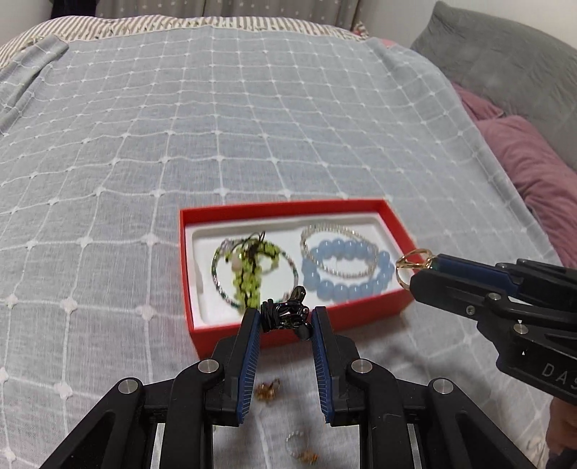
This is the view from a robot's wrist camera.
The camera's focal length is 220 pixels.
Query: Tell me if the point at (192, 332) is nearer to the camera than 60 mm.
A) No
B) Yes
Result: A
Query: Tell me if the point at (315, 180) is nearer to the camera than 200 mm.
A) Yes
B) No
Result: B
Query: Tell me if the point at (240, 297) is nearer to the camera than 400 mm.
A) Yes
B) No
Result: A
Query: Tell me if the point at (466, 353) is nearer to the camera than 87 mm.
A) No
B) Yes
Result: A
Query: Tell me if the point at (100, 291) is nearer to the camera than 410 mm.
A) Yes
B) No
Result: A
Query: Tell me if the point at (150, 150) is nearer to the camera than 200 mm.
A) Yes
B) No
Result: B
